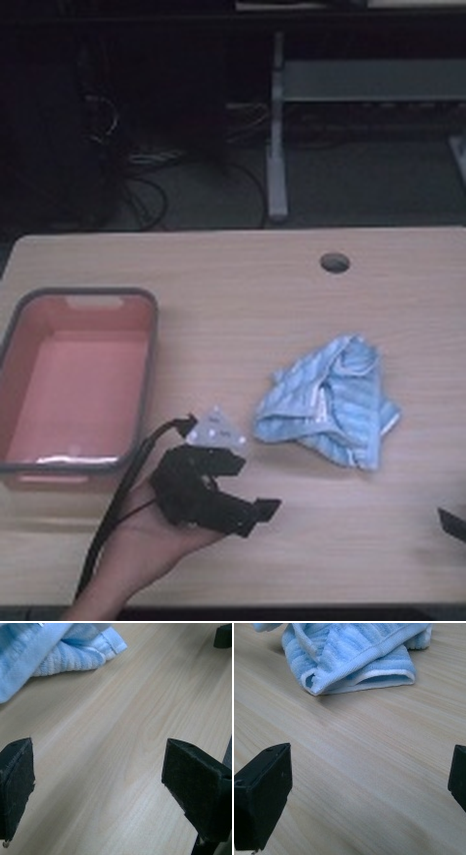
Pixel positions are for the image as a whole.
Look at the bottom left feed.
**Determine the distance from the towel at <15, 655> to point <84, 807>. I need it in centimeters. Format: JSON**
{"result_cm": 12.0}

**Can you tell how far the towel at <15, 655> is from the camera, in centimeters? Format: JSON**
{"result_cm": 13.7}

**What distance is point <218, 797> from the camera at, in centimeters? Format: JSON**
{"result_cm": 7.4}

